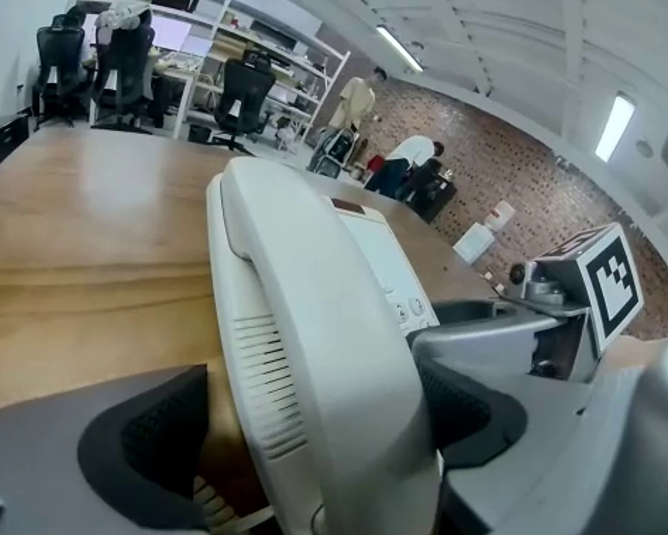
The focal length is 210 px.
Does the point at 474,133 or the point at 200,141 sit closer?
the point at 200,141

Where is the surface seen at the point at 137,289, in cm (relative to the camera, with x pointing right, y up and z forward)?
(-12.2, -1.6, 10.2)

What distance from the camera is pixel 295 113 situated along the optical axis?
261.3cm

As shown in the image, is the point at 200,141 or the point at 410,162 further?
the point at 410,162

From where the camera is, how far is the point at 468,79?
255.9 cm

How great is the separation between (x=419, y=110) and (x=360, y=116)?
201.0 cm

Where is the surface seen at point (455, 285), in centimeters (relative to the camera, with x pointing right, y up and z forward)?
(26.9, -4.1, 44.0)

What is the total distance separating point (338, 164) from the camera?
8.293ft

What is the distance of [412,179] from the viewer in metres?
2.485

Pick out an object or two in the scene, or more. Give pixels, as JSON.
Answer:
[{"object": "coiled cord", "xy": [237, 534]}, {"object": "desk telephone", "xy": [319, 363]}]

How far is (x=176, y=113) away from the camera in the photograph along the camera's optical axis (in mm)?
1718

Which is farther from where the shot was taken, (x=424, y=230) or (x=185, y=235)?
(x=424, y=230)

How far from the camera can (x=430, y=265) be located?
0.439 m

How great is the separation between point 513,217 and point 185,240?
3643mm

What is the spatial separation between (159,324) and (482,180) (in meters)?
3.814

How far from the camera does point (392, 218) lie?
537mm

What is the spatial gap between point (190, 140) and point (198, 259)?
7.318ft

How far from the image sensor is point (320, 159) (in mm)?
2460
